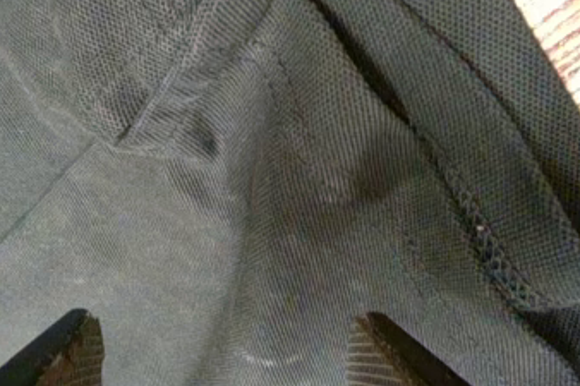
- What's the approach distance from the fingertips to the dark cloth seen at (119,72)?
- 4.7 centimetres.
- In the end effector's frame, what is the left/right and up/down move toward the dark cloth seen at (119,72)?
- Left: 2.3 centimetres / up: 3.2 centimetres.
